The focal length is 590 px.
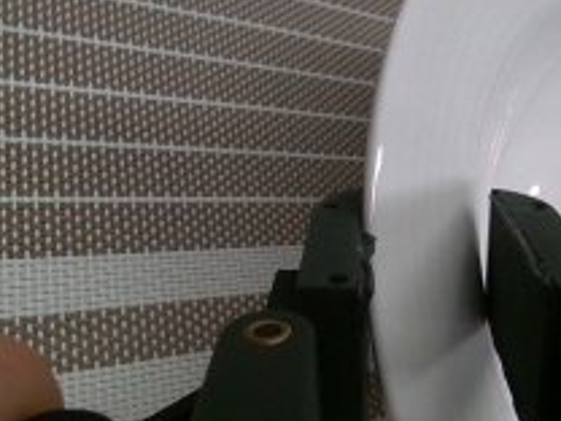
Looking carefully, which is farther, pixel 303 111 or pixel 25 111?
pixel 303 111

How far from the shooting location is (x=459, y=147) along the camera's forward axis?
0.335 feet

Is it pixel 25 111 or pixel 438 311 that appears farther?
pixel 25 111

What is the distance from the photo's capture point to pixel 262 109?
0.158 m

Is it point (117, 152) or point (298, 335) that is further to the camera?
point (117, 152)

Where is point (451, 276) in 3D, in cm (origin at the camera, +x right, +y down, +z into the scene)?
(2.8, 1.1, 9.4)

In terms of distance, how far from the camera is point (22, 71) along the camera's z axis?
0.438ft

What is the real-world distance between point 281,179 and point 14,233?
62 millimetres

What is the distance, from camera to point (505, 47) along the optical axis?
117 millimetres

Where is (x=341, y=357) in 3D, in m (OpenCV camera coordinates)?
(0.008, 0.019, 0.077)

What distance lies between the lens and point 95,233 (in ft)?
0.425

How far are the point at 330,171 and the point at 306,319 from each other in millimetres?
94

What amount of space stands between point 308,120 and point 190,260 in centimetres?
5.4

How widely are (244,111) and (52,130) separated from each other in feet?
0.149

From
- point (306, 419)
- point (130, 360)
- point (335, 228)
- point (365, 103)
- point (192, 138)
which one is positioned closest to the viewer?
point (306, 419)

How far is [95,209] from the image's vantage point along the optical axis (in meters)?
0.131

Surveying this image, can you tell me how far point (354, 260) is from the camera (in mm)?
80

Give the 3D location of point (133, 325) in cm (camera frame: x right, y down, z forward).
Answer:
(-3.0, 2.4, 12.7)

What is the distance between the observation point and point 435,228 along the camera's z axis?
0.094 meters

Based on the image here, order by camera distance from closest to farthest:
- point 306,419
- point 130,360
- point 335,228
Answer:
point 306,419
point 335,228
point 130,360

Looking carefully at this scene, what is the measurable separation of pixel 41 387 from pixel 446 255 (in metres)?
0.060

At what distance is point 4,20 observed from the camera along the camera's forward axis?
13.5cm

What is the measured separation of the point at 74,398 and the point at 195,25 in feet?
0.306
